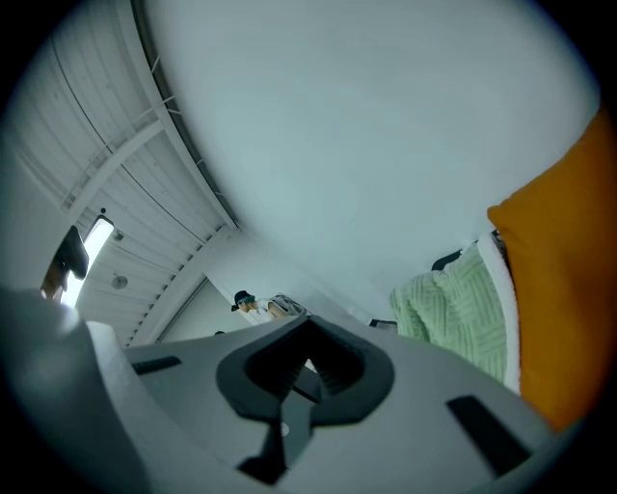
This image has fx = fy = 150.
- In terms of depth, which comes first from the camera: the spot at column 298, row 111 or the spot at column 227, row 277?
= spot at column 298, row 111
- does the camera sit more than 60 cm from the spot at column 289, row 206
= yes
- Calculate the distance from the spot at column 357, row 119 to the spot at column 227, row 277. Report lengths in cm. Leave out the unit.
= 214.1
